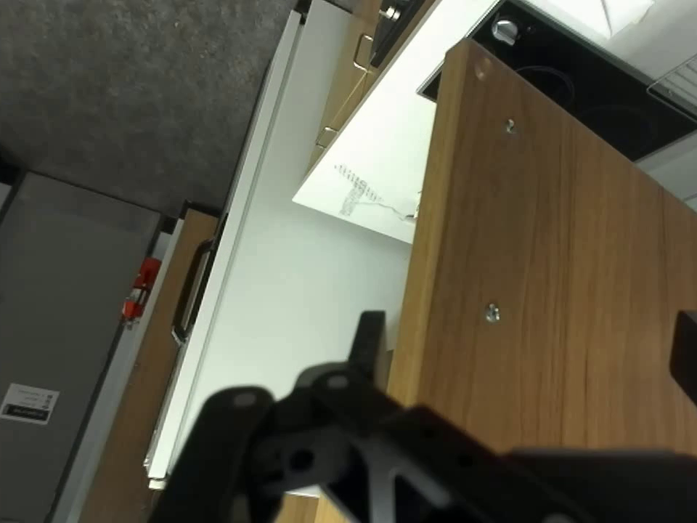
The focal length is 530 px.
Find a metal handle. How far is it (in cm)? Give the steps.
Location: (176, 327)
Edges: (176, 342), (203, 242)
Apparent span = √((203 - 176)² + (342 - 242)²) = 104 px
Physical span ≈ 36.6 cm
Depth = focal length · physical span / apparent span = 530 · 36.6 / 104 = 186.5 cm
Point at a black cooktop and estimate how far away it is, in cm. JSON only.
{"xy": [592, 84], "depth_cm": 98.6}
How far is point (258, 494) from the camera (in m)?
0.106
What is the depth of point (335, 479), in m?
0.116
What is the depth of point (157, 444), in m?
1.420
